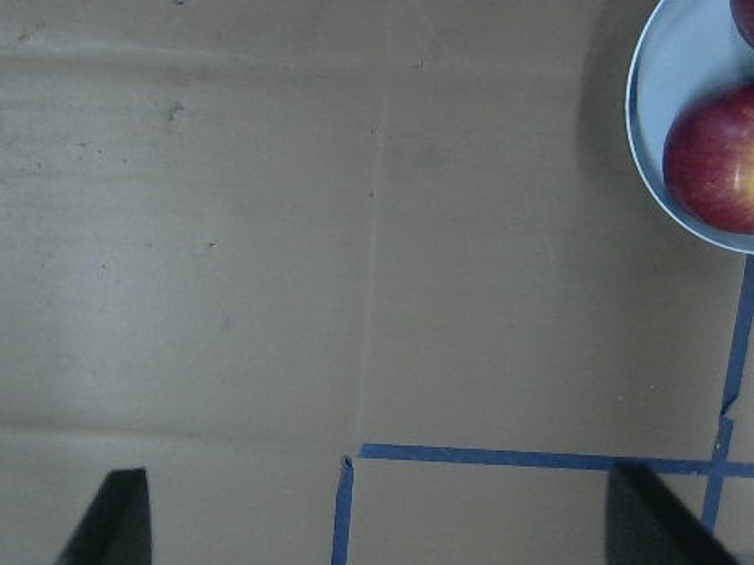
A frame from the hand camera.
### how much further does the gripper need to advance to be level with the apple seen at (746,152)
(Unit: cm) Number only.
22.4

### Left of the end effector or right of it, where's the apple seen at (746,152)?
right

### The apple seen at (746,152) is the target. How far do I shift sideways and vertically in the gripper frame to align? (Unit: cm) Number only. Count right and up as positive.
[20.0, 6.7]

